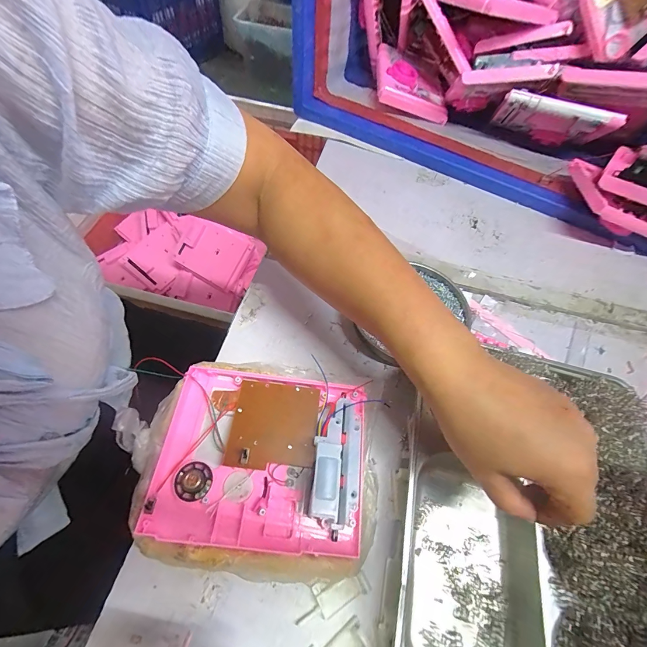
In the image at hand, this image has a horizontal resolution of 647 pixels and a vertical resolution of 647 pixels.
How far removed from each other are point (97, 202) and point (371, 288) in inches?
7.67

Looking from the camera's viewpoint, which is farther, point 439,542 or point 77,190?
point 439,542

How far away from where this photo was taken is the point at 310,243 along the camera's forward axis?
25.1 cm

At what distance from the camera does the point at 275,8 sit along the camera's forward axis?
1860 mm

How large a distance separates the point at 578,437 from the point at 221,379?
0.897 feet

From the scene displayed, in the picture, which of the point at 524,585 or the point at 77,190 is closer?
the point at 77,190

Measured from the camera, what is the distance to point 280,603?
0.256 meters

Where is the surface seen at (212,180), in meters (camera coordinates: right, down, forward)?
(-0.081, -0.104, 0.240)

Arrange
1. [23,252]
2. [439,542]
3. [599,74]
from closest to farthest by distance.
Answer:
[23,252] → [439,542] → [599,74]

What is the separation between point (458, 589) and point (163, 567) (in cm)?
23.5

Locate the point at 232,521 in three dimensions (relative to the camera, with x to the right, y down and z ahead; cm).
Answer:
(-7.0, 15.2, 25.2)

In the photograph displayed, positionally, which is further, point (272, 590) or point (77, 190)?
point (272, 590)

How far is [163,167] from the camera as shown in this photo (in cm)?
20.7

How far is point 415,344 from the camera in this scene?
0.215 meters

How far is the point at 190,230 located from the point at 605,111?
760 millimetres

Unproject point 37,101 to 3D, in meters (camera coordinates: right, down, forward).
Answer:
(-0.148, -0.115, 0.170)

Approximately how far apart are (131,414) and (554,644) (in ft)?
1.211

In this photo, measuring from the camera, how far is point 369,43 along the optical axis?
0.626 m

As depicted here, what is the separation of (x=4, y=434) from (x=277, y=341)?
229mm

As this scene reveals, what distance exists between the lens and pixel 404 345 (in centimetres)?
21.8

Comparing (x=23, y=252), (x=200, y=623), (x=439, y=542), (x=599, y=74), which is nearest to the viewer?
(x=23, y=252)

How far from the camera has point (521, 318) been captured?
0.411 metres

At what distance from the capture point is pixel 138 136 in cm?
20.1
